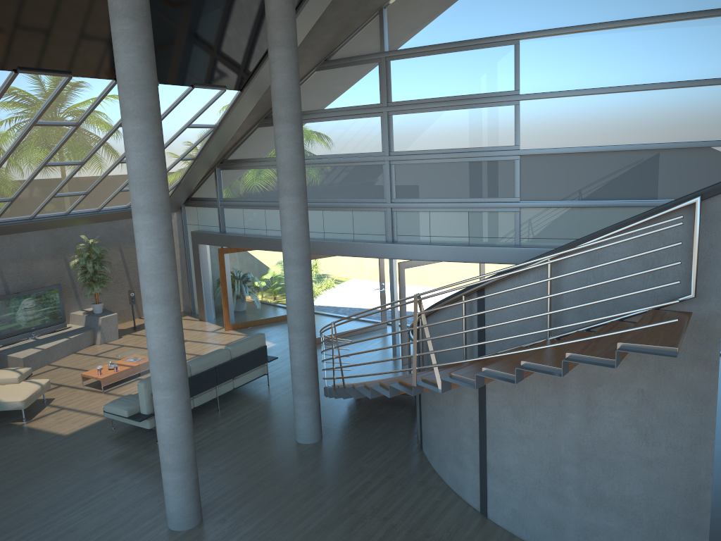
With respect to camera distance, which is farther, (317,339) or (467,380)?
(317,339)

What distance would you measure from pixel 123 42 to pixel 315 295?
7.92 metres

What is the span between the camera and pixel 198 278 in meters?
15.6

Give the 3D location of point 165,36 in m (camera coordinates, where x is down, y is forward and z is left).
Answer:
(-3.34, 8.92, 2.79)

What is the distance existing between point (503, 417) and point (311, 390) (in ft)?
10.2

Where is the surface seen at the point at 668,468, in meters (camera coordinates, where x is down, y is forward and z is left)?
(1.66, 5.24, -2.58)

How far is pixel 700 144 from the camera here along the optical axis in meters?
9.39

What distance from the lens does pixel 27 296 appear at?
13.4 metres

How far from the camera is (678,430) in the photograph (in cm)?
514

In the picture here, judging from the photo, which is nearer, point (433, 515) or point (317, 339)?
point (433, 515)

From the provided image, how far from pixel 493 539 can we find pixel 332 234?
7.56m

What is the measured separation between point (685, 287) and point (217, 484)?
576 centimetres

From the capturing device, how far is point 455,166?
1113 centimetres

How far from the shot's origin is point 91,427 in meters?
9.67

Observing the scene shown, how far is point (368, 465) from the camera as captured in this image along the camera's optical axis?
8052 millimetres

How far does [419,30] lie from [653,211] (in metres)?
7.26

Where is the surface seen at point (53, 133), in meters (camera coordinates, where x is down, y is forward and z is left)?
(-2.19, 9.97, 4.91)

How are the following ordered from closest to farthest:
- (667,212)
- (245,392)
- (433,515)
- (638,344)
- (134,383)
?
(638,344) → (667,212) → (433,515) → (245,392) → (134,383)

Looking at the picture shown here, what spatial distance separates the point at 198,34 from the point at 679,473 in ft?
27.3

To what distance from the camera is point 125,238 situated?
52.2ft

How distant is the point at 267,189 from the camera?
13.7 m

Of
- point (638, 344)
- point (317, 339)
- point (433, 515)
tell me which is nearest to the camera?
point (638, 344)

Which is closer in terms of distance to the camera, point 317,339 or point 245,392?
point 245,392
